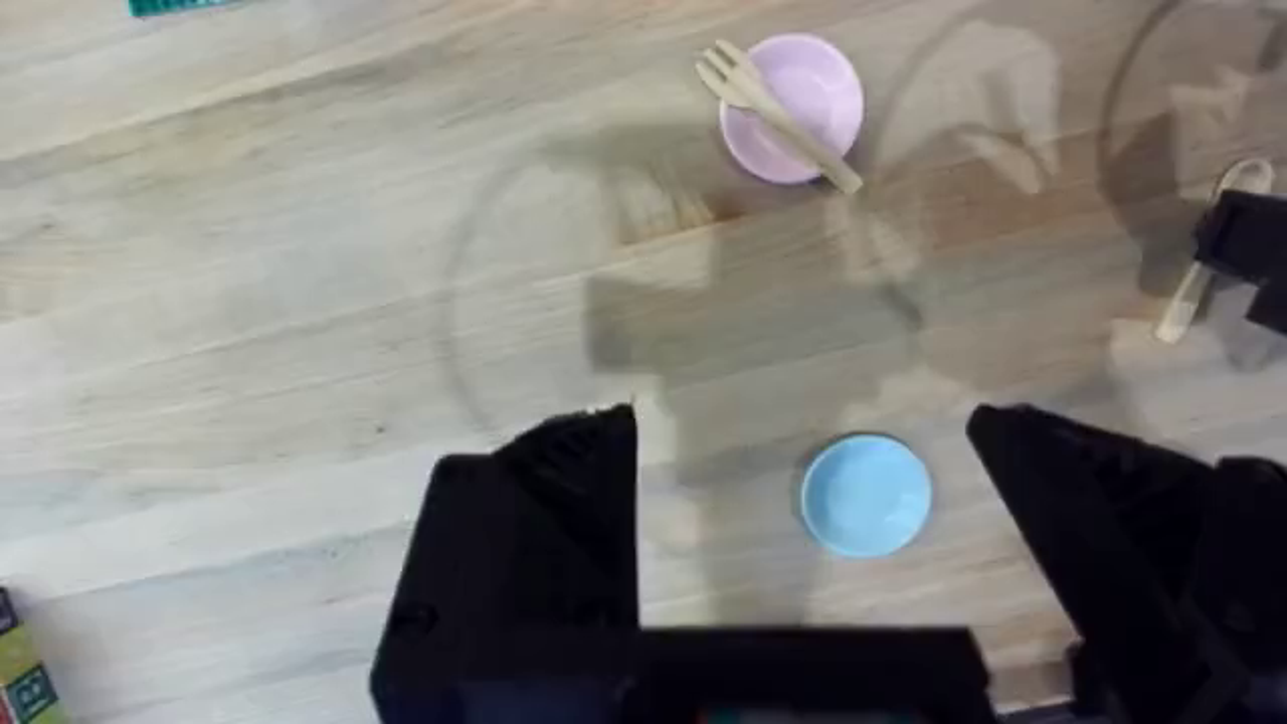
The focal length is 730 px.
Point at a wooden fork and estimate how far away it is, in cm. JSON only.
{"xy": [781, 117], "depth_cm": 41.2}
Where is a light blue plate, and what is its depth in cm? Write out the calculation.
Location: (867, 493)
Opposite edges: (816, 447), (910, 541)
Span in the image = sqrt((910 - 816)^2 + (541 - 447)^2) = 133 px
Real span ≈ 8.4 cm
Depth = focal length * real span / span in the image = 730 * 8.4 / 133 = 46.1 cm
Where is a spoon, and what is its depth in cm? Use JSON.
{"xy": [1183, 304], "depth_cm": 43.2}
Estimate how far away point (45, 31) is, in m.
0.42
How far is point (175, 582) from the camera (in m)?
0.49
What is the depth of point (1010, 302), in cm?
43.5
